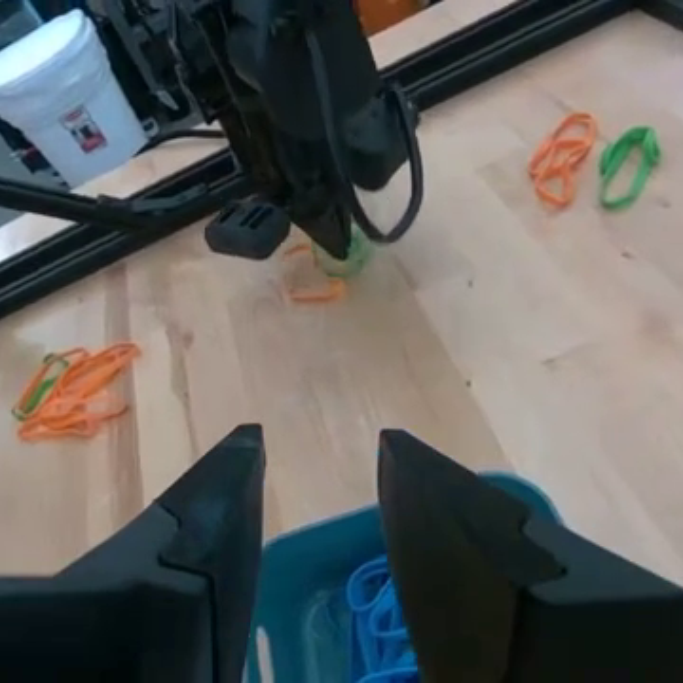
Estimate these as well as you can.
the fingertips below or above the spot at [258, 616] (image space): above
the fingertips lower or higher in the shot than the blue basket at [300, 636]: higher
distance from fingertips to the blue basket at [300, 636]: 26.1 centimeters
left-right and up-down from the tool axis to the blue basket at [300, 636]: right by 0.8 centimeters and down by 20.7 centimeters
